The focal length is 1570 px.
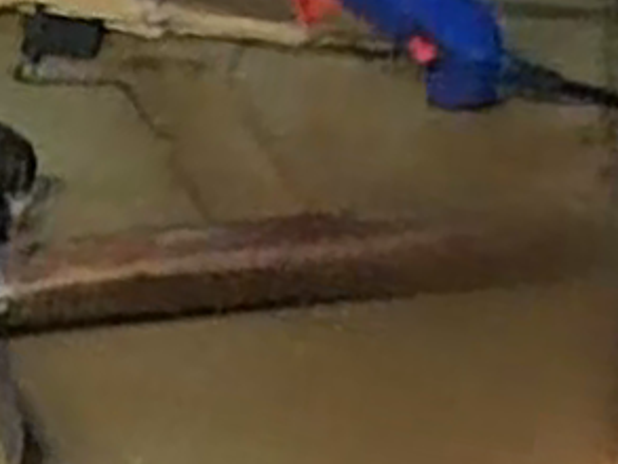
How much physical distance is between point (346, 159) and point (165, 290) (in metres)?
0.09

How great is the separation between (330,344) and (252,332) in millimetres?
22

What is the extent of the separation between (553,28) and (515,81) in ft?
0.14

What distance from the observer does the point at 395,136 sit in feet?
1.65

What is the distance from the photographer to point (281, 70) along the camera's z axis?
1.730ft

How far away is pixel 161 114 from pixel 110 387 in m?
0.12

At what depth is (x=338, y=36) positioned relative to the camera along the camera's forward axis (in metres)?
0.53

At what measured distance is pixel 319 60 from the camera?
0.53 meters

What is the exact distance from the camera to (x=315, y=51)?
53.0 cm

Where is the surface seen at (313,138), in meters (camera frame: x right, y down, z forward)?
(0.001, -0.030, 0.506)

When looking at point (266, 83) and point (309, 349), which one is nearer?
point (309, 349)

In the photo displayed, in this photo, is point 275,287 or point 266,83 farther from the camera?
point 266,83

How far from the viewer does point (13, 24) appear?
1.773 feet

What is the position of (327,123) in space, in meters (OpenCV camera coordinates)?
(0.006, -0.035, 0.511)

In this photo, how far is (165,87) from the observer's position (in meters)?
0.52

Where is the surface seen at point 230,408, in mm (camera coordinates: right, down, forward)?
(-21, 47, 423)

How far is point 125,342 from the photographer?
43.3 centimetres

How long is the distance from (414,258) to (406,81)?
0.09 meters

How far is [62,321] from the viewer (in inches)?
17.02

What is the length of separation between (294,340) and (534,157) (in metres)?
0.10
